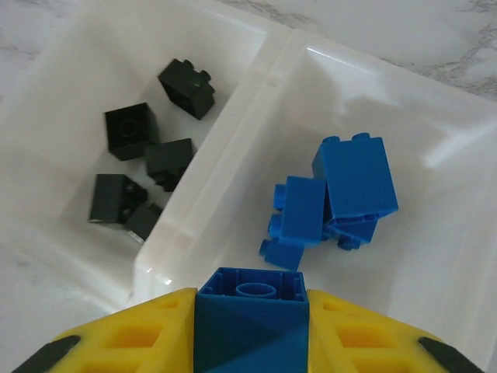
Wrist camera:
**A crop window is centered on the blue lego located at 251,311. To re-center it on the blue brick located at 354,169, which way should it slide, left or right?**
right

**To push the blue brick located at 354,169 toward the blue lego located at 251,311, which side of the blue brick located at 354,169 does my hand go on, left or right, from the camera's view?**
right

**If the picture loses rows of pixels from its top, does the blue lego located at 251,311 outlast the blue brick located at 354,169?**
yes

